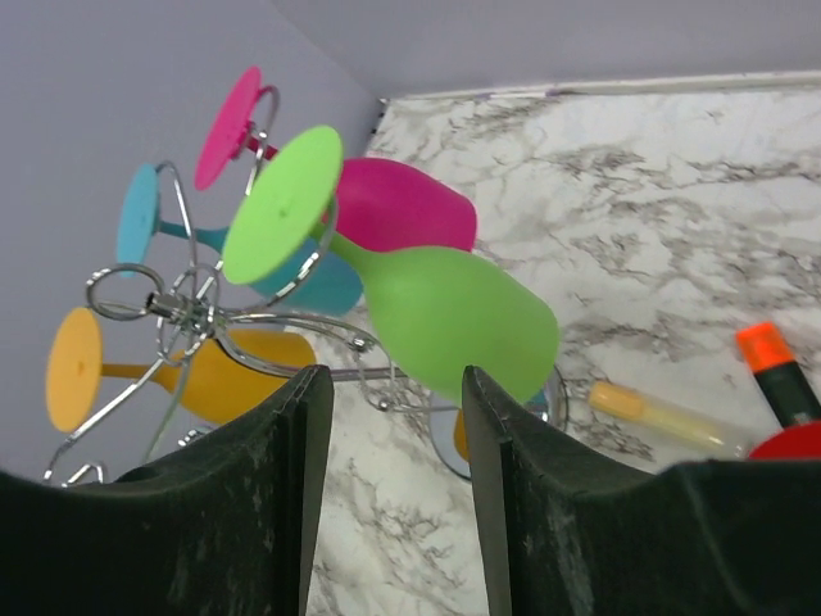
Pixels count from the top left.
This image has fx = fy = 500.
how far in front of the tool tip is the orange highlighter seen at <783, 381>, along the approach
Answer: 10.2 centimeters
The yellow highlighter seen at <722, 439> — how far ahead of the fingertips along the approach axis?
Answer: 8.0 centimeters
Does reaching the orange highlighter seen at <783, 381> mean moving the hand left or right?
Answer: Right
